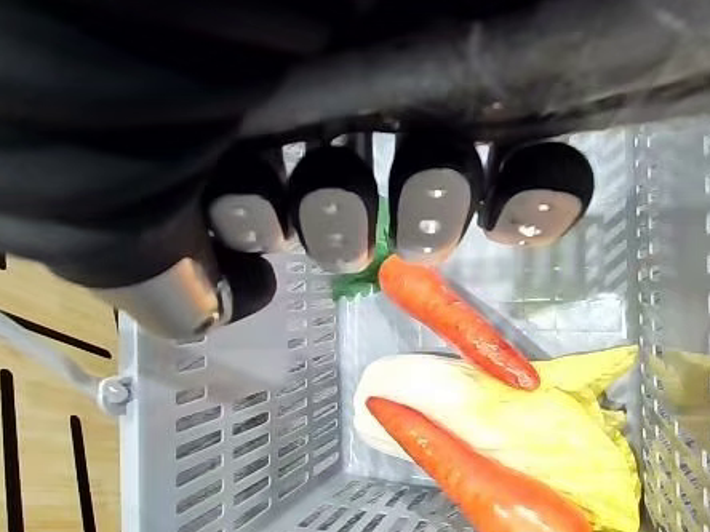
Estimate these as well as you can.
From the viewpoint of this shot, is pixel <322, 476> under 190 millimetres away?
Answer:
Nope
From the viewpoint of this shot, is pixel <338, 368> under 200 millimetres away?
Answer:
Nope
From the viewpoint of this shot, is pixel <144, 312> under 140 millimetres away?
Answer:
Yep
